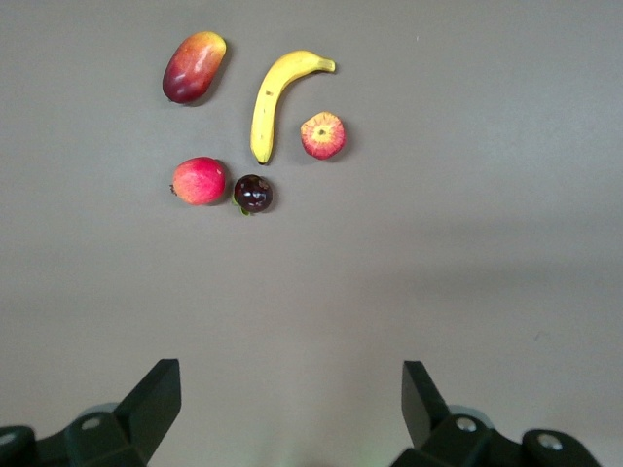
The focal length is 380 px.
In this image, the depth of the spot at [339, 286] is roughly 648 millimeters.
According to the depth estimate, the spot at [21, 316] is 693 millimeters from the camera.
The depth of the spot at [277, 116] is 612 millimeters.
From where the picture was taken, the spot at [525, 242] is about 618 millimeters away.
